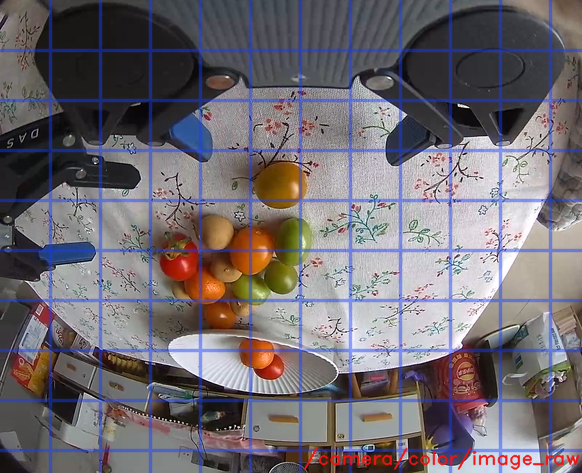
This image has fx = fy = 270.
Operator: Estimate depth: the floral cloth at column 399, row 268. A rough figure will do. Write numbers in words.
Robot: twenty-two centimetres
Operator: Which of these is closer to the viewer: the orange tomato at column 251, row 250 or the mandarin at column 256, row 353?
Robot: the orange tomato
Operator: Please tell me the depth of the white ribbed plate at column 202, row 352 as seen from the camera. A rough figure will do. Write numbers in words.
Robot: thirty centimetres
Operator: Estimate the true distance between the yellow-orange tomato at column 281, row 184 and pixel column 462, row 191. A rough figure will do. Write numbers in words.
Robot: thirteen centimetres
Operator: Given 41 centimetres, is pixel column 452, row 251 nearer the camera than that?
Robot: yes
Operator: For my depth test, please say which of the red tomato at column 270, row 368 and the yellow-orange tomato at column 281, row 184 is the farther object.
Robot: the red tomato
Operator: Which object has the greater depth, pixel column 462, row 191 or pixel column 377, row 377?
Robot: pixel column 377, row 377
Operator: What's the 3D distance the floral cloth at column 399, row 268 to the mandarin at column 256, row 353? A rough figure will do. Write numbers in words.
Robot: seventeen centimetres
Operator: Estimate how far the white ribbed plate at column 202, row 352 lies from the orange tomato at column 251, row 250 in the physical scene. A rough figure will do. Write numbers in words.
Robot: twenty-one centimetres
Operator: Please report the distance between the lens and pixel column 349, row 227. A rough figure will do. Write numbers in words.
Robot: nineteen centimetres
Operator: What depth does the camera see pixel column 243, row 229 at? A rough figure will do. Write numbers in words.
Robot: nineteen centimetres
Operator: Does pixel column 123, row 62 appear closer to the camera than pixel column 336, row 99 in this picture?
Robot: yes
